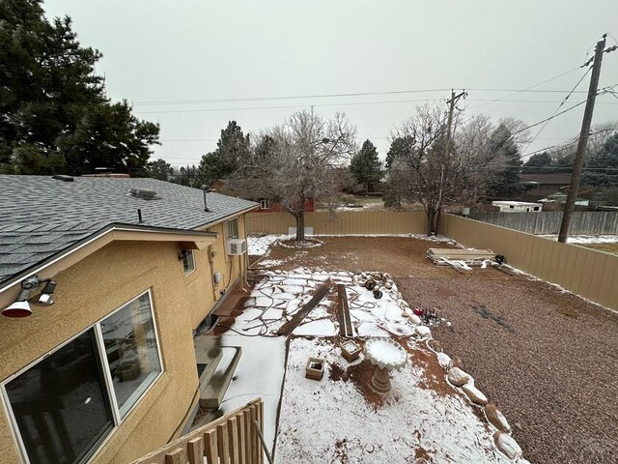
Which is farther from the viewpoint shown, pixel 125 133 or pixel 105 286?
pixel 125 133

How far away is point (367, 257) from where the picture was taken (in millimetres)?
11398

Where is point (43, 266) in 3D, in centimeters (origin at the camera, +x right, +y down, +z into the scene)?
(-144, 19, 130)

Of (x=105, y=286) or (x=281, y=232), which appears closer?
(x=105, y=286)

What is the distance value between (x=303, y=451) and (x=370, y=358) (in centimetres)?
153

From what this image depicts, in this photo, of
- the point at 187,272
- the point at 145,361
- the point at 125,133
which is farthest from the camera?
the point at 125,133

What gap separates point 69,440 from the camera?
5.77 feet

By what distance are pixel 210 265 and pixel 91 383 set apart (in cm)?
412

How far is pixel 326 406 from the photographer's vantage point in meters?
3.67

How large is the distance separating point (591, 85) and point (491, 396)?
31.9 feet

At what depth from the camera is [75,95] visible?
452 inches

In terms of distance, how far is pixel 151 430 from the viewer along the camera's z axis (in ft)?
8.23

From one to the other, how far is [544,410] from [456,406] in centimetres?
131

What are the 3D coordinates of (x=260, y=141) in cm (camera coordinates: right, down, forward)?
(-383, -710, 1884)

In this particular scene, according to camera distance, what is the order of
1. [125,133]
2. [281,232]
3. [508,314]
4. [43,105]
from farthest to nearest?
1. [281,232]
2. [125,133]
3. [43,105]
4. [508,314]

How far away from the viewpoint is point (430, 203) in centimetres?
1488

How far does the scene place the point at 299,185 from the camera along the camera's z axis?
12312 millimetres

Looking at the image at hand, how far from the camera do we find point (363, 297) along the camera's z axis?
7203mm

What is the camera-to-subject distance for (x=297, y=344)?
503cm

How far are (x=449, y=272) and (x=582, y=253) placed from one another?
3.61 meters

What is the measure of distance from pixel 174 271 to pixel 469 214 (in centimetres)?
1811

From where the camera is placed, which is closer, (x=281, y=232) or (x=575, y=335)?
(x=575, y=335)

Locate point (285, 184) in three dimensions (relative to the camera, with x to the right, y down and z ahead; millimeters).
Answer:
(-1208, -2441, 12234)
